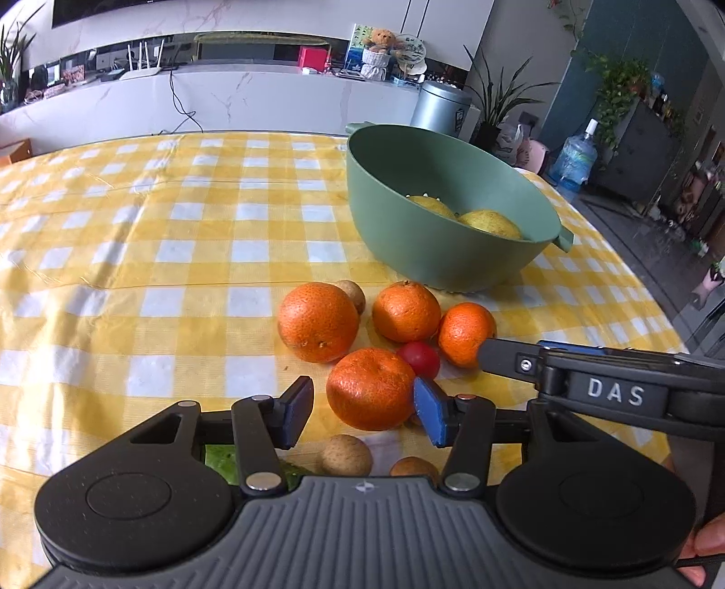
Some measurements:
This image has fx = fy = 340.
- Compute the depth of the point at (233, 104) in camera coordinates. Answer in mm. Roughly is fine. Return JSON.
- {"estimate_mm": 1303}
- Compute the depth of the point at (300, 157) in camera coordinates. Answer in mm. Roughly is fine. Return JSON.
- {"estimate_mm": 395}
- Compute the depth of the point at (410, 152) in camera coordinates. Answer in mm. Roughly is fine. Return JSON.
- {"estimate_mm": 336}
